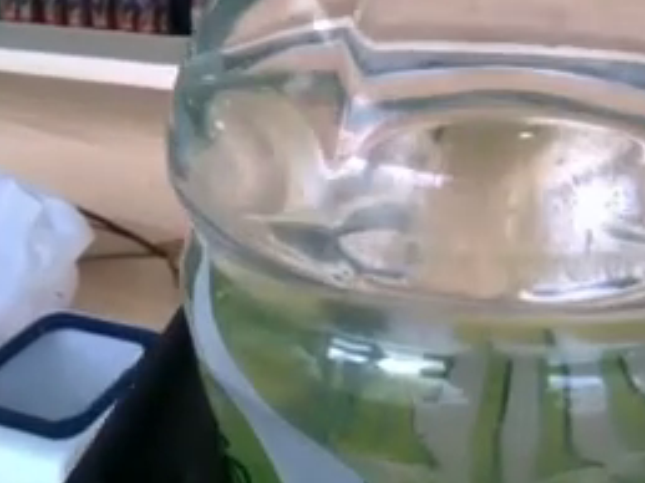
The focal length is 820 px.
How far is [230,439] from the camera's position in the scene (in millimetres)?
86

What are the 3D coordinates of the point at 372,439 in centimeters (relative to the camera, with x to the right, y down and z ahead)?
(0.5, 1.8, 7.5)

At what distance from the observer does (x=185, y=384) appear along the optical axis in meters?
0.097

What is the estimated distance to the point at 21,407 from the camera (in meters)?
0.406

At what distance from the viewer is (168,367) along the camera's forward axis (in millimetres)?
99

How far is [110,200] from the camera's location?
829mm

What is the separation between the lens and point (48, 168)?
2.802ft

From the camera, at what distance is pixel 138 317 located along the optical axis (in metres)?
0.632

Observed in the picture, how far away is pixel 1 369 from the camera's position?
1.430 feet

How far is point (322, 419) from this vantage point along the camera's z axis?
0.076 metres

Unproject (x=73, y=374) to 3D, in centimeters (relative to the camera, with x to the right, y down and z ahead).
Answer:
(-12.5, 6.8, 42.7)
